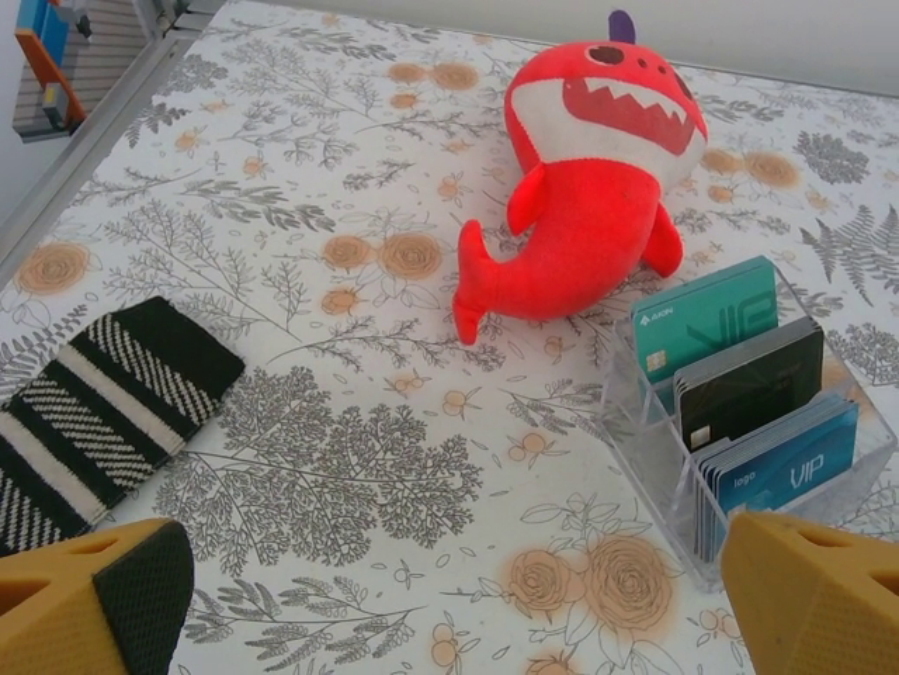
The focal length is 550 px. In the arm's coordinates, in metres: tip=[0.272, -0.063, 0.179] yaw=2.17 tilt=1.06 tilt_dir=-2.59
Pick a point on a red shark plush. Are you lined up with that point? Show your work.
Red shark plush: at (604, 118)
Spot straight below the gripper: (423, 652)
Error right in the picture ~ 0.095 m
Error up in the picture ~ 0.254 m
Picture right, in the arm's axes = (cos(yaw), sin(yaw)) = (cos(2.17), sin(2.17)) = (-0.564, 0.826)
Picture up, in the arm's axes = (-sin(yaw), cos(yaw)) = (-0.826, -0.564)
Move = error right * picture right + error up * picture up = 0.095 * (-0.564, 0.826) + 0.254 * (-0.826, -0.564) = (-0.263, -0.065) m
New position = tip + move = (0.272, -0.063) + (-0.263, -0.065) = (0.009, -0.128) m
Length of the move = sqrt((-0.263)**2 + (-0.065)**2) = 0.271 m
Lined up (within 0.02 m)? 0.271 >= 0.02, so no
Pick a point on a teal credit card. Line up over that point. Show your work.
Teal credit card: at (684, 324)
Spot straight below the gripper: (423, 652)
Error right in the picture ~ 0.120 m
Error up in the picture ~ 0.131 m
Picture right, in the arm's axes = (cos(yaw), sin(yaw)) = (cos(2.17), sin(2.17)) = (-0.564, 0.826)
Picture up, in the arm's axes = (-sin(yaw), cos(yaw)) = (-0.826, -0.564)
Move = error right * picture right + error up * picture up = 0.120 * (-0.564, 0.826) + 0.131 * (-0.826, -0.564) = (-0.176, 0.025) m
New position = tip + move = (0.272, -0.063) + (-0.176, 0.025) = (0.096, -0.038) m
Length of the move = sqrt((-0.176)**2 + 0.025**2) = 0.178 m
Already lined up (within 0.02 m)? 0.178 >= 0.02, so no
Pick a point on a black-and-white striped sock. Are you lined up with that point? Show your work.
Black-and-white striped sock: at (122, 397)
Spot straight below the gripper: (423, 652)
Error right in the picture ~ -0.154 m
Error up in the picture ~ 0.111 m
Picture right, in the arm's axes = (cos(yaw), sin(yaw)) = (cos(2.17), sin(2.17)) = (-0.564, 0.826)
Picture up, in the arm's axes = (-sin(yaw), cos(yaw)) = (-0.826, -0.564)
Move = error right * picture right + error up * picture up = -0.154 * (-0.564, 0.826) + 0.111 * (-0.826, -0.564) = (-0.005, -0.190) m
New position = tip + move = (0.272, -0.063) + (-0.005, -0.190) = (0.267, -0.253) m
Length of the move = sqrt((-0.005)**2 + (-0.190)**2) = 0.190 m
Lined up (within 0.02 m)? 0.190 >= 0.02, so no
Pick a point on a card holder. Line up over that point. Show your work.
Card holder: at (656, 463)
Spot straight below the gripper: (423, 652)
Error right in the picture ~ 0.105 m
Error up in the picture ~ 0.075 m
Picture right, in the arm's axes = (cos(yaw), sin(yaw)) = (cos(2.17), sin(2.17)) = (-0.564, 0.826)
Picture up, in the arm's axes = (-sin(yaw), cos(yaw)) = (-0.826, -0.564)
Move = error right * picture right + error up * picture up = 0.105 * (-0.564, 0.826) + 0.075 * (-0.826, -0.564) = (-0.121, 0.044) m
New position = tip + move = (0.272, -0.063) + (-0.121, 0.044) = (0.151, -0.019) m
Length of the move = sqrt((-0.121)**2 + 0.044**2) = 0.129 m
Already lined up (within 0.02 m)? 0.129 >= 0.02, so no
